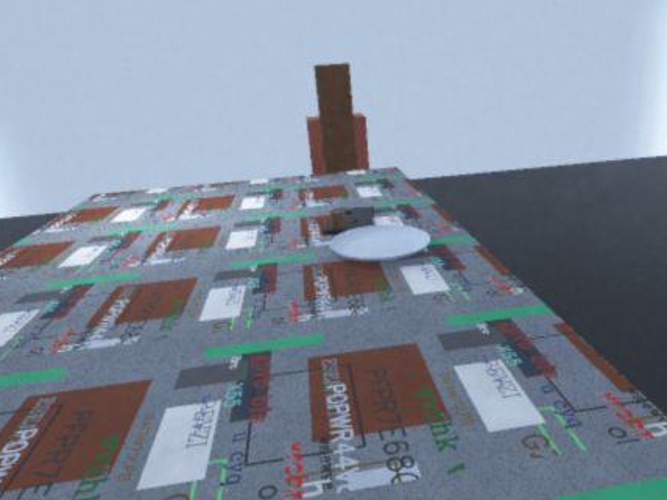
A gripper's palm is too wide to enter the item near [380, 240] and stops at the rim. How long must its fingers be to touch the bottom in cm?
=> Roughly 1.5cm.
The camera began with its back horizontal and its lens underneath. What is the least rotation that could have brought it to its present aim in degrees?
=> Roughly 70°.
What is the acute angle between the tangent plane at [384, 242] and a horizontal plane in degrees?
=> Roughly 1°.
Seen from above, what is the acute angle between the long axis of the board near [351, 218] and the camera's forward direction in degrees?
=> Roughly 9°.
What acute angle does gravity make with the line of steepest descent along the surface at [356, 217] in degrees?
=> Roughly 90°.
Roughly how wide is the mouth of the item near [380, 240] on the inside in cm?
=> Roughly 19.4cm.
